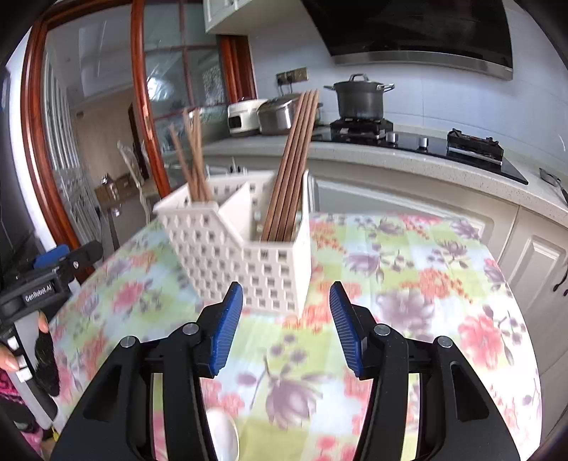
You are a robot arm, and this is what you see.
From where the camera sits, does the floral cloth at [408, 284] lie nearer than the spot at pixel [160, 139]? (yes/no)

Yes.

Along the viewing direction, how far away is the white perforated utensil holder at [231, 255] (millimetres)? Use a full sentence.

The range from the camera to the white perforated utensil holder at [231, 255] is 208 mm.

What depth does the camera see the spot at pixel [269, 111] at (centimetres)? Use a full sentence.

Relative to the camera, the spot at pixel [269, 111] sits at a depth of 94.5 cm.

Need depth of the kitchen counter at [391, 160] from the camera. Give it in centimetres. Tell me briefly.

The depth of the kitchen counter at [391, 160] is 49.4 cm.

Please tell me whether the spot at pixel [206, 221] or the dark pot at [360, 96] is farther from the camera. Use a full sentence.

When the spot at pixel [206, 221] and the dark pot at [360, 96] are compared by camera distance, the farther is the dark pot at [360, 96].

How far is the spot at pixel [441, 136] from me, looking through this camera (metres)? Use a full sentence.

The camera sees the spot at pixel [441, 136] at a depth of 0.746 m.

